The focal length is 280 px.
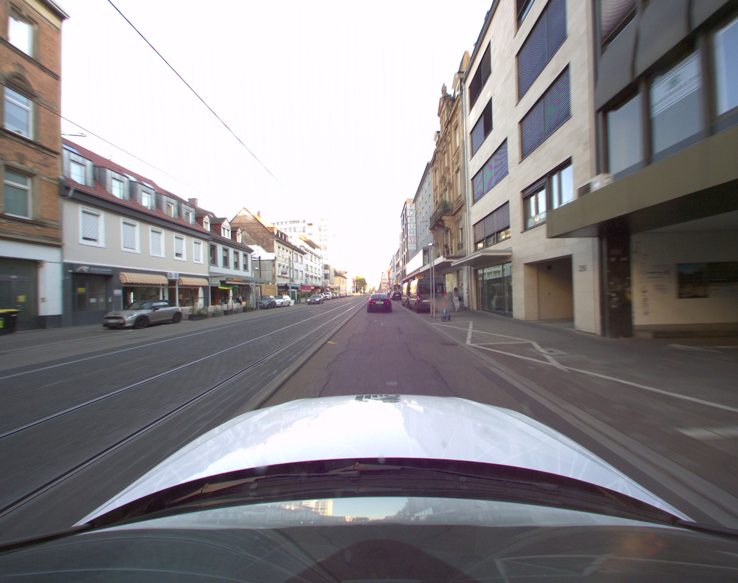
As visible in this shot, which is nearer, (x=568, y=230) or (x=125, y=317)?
(x=568, y=230)

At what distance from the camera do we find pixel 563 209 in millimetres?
7572

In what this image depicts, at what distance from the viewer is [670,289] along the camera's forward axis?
7994 millimetres

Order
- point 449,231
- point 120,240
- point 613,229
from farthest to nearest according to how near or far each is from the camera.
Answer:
point 449,231
point 120,240
point 613,229

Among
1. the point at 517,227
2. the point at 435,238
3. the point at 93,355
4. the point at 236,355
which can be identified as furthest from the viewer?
the point at 435,238

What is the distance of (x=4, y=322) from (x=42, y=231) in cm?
471

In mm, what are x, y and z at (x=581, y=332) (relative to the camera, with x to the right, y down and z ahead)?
(6812, 1369, 9077)

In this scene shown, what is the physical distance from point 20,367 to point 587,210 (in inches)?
559

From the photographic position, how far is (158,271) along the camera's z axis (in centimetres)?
2068

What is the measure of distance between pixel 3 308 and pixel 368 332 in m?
16.5

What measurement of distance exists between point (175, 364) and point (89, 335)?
10.8 m

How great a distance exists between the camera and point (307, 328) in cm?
1139

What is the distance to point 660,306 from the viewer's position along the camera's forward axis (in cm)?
800

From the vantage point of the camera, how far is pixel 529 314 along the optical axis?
41.3 feet

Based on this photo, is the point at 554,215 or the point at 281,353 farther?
the point at 554,215

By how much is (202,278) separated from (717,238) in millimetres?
31605

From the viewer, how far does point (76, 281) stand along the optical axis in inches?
606

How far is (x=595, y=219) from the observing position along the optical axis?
254 inches

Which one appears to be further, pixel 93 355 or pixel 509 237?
pixel 509 237

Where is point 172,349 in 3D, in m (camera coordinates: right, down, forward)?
(-5.62, 1.64, 7.69)

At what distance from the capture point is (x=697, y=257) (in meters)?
8.01

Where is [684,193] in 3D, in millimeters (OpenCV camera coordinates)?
(5161, -1581, 4600)

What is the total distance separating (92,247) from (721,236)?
27.6 m
